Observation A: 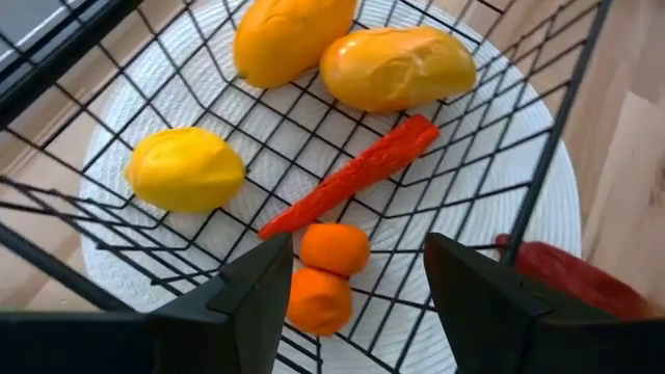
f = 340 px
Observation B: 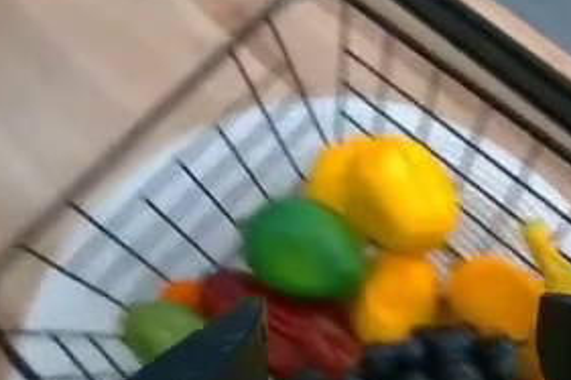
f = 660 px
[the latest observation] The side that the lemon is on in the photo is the right.
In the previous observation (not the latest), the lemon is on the left.
